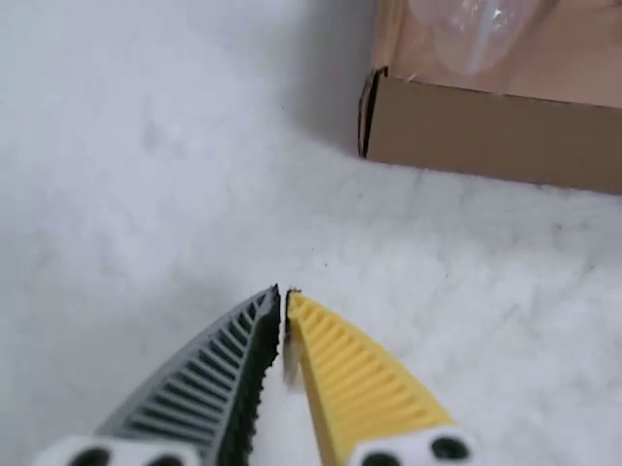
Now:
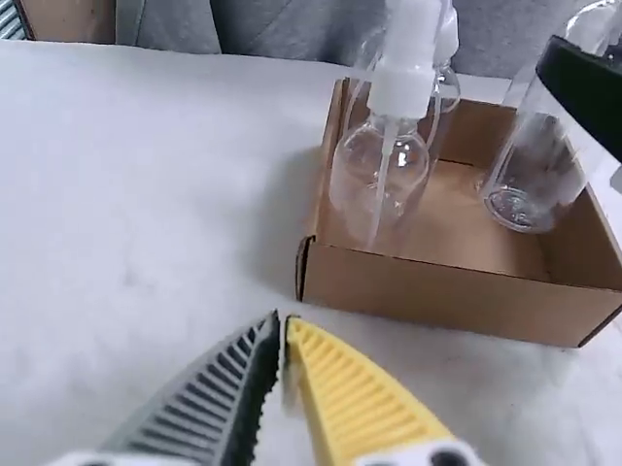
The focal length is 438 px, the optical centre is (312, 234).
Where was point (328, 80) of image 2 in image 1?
out of view
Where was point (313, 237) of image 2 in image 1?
[384, 69]
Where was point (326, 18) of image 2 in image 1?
out of view
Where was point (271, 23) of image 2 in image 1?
out of view
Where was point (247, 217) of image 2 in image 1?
[291, 51]
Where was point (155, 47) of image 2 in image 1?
out of view
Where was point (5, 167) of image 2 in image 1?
out of view
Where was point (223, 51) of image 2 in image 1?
out of view
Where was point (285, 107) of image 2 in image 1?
out of view
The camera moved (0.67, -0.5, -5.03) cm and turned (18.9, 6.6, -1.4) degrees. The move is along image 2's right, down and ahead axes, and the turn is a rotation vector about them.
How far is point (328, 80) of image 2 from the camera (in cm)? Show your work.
Match in image 1: out of view, so can't triangulate
Depth by eye ≈ 39.6 cm
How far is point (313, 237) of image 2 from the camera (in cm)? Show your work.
Match in image 1: (384, 69)
Lens distortion: small
Without the rotation = (384, 69) rotated by (-18.9, -6.6, 1.4) degrees = (332, 223)
Disparity in x = 332 − 313 = 19 px
Pixels from centre = 332 − 312 = 20 px
Depth = (focal length × move right − pixels from centre × move ahead) ÷ disparity = (438 × 0.67 − 20 × (-5.03)) ÷ 19 = (293.46 − (-100.6)) ÷ 19 = 394.06 ÷ 19 = 20.7 cm
